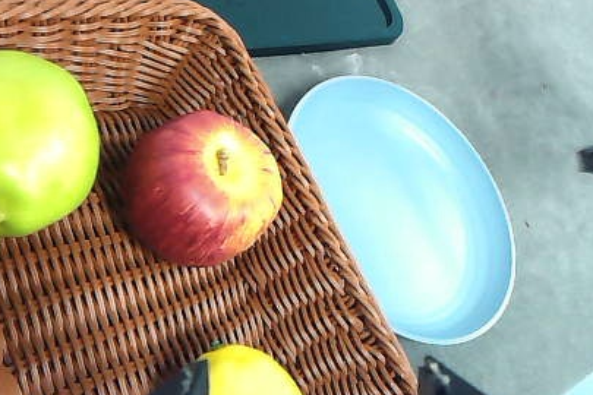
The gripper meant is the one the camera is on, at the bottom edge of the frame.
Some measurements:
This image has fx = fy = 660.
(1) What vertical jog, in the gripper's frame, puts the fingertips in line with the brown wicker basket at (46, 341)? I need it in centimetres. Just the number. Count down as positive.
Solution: 7.3
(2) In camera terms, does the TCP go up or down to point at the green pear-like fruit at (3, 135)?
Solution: up
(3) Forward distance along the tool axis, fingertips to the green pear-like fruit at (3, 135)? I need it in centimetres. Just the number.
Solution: 13.6
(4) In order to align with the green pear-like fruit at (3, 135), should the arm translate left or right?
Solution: left
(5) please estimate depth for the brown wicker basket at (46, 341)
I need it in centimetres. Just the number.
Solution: 29.8
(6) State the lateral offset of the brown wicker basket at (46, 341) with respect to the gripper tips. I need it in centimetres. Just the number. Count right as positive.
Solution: -12.0
